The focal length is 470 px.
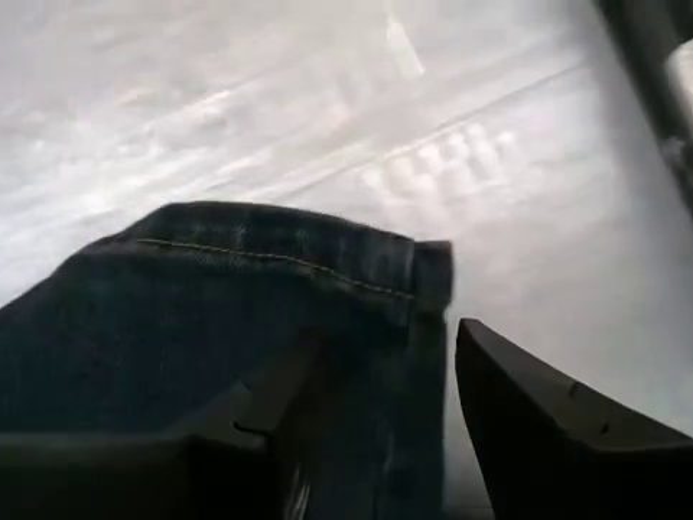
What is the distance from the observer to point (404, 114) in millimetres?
156

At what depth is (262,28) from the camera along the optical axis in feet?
0.52

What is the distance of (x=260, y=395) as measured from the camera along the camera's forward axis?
0.07 m

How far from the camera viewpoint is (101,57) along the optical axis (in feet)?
0.53

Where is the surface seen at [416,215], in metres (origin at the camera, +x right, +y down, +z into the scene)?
(0.023, -0.014, 0.153)

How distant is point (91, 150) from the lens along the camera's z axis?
0.529 feet

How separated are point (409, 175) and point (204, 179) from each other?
0.226 feet

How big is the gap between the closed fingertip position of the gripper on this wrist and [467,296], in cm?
5.1

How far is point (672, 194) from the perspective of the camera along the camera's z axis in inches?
5.83

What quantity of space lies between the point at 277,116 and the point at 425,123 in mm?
50

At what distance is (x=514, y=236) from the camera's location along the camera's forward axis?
5.95 inches

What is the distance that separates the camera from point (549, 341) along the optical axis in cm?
14.8

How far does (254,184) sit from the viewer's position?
0.16 m

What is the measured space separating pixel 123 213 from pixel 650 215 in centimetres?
17.3

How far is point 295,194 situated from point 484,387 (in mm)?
94

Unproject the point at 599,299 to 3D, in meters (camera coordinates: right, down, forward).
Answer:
(0.081, 0.013, 0.148)

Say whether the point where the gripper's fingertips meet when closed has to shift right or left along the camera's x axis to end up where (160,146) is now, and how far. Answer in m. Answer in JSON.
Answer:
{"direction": "left", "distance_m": 0.074}

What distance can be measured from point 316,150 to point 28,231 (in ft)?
0.34

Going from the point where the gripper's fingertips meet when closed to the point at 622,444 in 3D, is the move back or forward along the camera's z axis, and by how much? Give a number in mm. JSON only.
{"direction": "back", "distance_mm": 53}

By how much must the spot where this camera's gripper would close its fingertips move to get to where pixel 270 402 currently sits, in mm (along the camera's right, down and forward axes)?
(-21, 1, -43)

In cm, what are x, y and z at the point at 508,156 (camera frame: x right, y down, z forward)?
(5.3, -3.4, 15.3)

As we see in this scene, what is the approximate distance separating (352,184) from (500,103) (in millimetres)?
55
